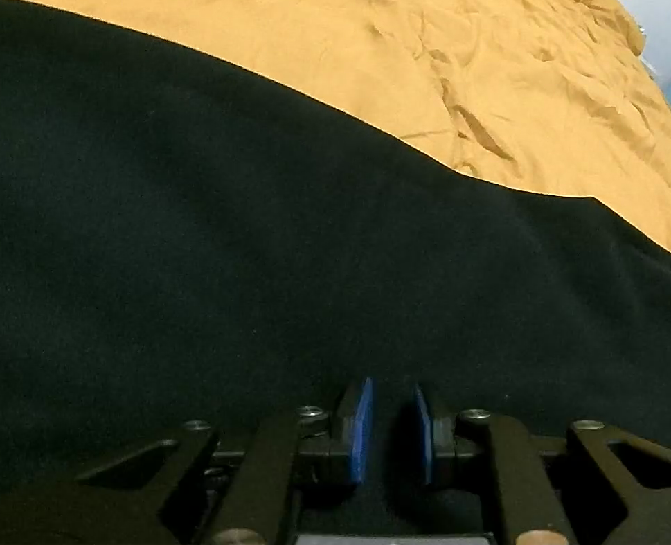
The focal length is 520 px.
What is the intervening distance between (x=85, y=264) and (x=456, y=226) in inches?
5.25

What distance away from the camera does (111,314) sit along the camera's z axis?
0.129 m

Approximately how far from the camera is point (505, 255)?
19.9 centimetres

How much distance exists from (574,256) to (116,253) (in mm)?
193

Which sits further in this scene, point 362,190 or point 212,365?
point 362,190

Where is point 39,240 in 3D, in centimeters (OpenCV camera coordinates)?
(-8.2, -0.9, 12.6)

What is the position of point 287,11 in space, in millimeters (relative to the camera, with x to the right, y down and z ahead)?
(-31, -151, 277)

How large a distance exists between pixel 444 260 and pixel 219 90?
4.04 inches

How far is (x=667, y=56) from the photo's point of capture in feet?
5.688

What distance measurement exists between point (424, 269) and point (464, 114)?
0.522 ft

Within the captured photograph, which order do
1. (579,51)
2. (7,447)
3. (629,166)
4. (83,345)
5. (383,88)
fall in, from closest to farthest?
(7,447), (83,345), (383,88), (629,166), (579,51)

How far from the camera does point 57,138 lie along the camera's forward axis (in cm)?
14.1

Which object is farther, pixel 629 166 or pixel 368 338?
pixel 629 166

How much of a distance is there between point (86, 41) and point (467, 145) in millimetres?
204

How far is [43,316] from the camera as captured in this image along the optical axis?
0.389 ft

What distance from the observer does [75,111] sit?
148 millimetres

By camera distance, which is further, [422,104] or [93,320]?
[422,104]

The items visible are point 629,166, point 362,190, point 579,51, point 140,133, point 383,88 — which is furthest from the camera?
point 579,51

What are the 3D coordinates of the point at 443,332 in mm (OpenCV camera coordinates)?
(36, 20, 172)

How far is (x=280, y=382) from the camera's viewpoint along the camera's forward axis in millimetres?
142

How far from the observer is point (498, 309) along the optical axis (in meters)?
0.187

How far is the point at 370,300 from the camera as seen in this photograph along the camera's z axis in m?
0.167

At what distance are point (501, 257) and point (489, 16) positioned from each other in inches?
15.41
